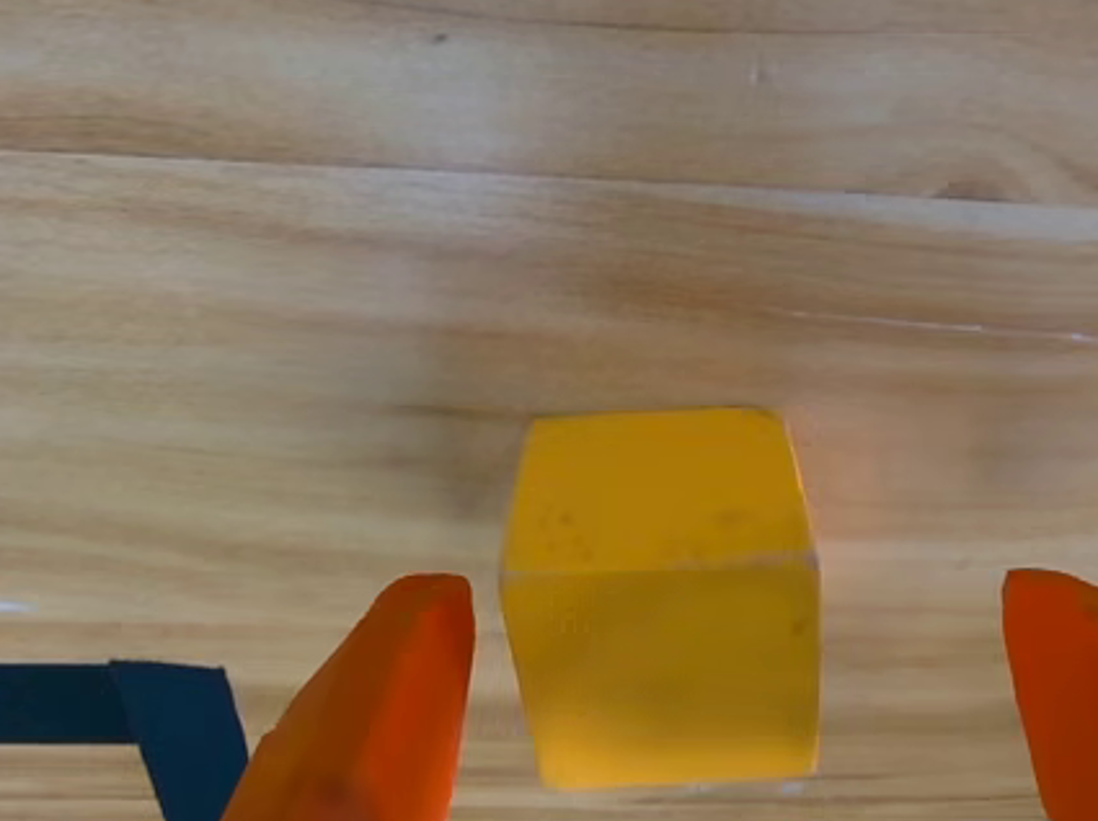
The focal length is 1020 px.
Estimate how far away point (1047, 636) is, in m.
0.137
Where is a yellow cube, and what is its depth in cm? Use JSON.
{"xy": [662, 595], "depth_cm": 12.2}
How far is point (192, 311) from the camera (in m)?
0.141
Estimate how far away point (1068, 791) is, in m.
0.129
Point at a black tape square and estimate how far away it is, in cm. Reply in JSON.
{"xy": [156, 737], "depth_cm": 18.7}
